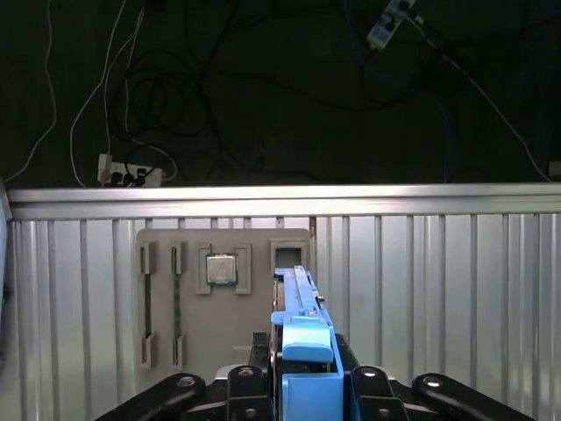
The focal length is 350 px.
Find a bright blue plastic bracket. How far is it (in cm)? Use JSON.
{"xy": [312, 395], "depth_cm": 11.5}
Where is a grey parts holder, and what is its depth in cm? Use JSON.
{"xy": [205, 280], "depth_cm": 40.5}
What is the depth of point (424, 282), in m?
0.428
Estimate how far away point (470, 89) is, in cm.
126.0
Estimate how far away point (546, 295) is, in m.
0.430
